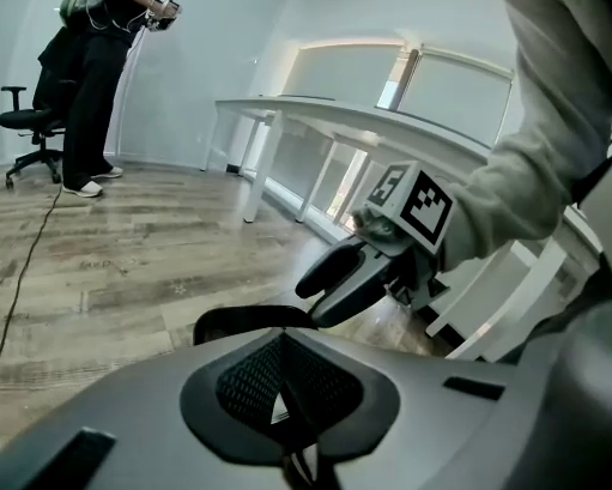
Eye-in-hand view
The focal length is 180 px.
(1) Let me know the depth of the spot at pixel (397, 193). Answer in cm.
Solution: 16.8
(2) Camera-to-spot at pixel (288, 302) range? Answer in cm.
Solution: 69.1
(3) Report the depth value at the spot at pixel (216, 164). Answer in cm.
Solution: 180.4
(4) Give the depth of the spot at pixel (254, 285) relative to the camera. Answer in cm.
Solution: 68.2
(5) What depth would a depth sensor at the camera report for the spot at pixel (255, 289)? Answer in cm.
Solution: 67.2
